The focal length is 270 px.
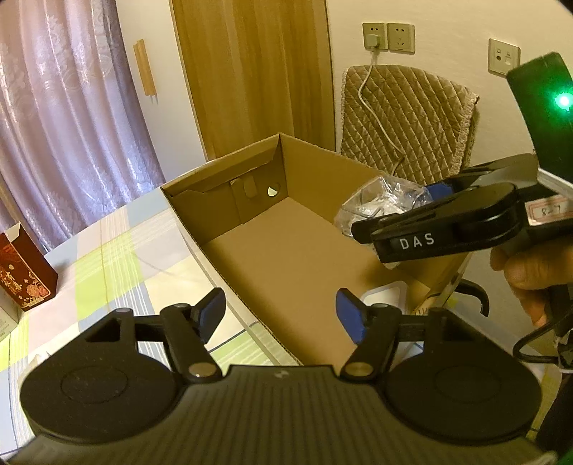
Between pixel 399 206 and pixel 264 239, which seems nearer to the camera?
pixel 399 206

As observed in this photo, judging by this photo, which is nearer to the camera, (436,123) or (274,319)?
(274,319)

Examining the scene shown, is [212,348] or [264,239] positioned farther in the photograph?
[264,239]

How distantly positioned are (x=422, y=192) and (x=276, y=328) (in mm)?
216

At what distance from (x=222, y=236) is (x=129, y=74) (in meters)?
1.164

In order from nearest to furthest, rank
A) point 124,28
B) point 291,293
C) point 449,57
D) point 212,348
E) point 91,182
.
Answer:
point 212,348 → point 291,293 → point 449,57 → point 124,28 → point 91,182

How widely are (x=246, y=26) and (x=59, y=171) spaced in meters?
1.179

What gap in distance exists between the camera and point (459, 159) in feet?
1.742

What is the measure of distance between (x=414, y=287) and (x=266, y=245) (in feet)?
0.739

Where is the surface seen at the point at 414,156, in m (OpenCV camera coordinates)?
(0.362, -0.193, 0.643)

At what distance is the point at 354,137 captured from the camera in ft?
2.571

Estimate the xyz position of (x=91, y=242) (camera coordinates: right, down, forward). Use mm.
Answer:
(-414, 32, 475)

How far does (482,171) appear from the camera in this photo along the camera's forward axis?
0.541ft

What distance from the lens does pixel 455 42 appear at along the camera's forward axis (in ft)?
1.403

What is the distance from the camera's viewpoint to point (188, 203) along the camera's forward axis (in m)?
0.372

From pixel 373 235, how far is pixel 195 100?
58.5 cm

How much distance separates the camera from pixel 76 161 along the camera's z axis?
41.16 inches

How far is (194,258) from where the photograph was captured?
0.404 m

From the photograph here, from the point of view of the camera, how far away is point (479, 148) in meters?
0.538

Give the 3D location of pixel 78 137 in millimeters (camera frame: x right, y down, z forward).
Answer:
(-1019, -455, 996)

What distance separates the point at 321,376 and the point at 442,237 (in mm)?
90

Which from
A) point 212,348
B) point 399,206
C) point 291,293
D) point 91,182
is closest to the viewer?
point 399,206

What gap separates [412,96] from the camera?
1.880ft
